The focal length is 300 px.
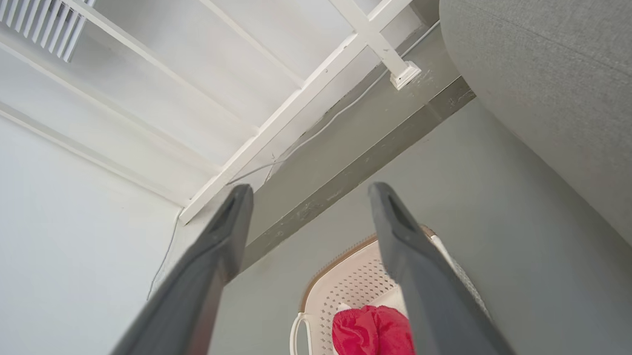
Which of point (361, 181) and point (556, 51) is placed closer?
point (556, 51)

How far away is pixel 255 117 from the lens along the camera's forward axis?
107.1 cm

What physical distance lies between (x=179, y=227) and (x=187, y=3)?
28.52 inches

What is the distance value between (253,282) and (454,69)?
0.821 metres

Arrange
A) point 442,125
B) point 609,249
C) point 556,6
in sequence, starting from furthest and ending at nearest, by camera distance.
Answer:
point 442,125 > point 609,249 > point 556,6

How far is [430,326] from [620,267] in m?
0.463

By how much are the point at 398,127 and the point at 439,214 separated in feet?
0.754

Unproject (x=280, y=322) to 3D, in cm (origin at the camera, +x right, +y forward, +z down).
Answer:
(-9.1, 76.5, 37.3)

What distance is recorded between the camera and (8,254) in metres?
0.768

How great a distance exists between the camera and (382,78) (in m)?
0.871

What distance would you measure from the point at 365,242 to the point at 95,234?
0.873 metres

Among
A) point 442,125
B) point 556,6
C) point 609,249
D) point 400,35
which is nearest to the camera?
point 556,6

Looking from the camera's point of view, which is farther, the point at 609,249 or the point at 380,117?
the point at 380,117

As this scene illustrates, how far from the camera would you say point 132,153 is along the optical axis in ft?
3.033

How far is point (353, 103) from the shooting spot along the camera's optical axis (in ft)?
3.009

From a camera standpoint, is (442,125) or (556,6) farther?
(442,125)

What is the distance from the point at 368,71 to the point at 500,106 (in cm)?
64.9

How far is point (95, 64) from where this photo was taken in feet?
2.865

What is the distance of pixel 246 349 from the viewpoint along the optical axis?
80.9 cm

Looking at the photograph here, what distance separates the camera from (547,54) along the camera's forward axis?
9.32 inches

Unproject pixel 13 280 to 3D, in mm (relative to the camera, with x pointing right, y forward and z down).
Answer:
(-866, 779, 297)

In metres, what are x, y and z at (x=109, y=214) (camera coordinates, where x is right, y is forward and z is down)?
(-0.659, 0.907, 0.119)

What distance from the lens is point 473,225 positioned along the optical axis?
1.752 ft
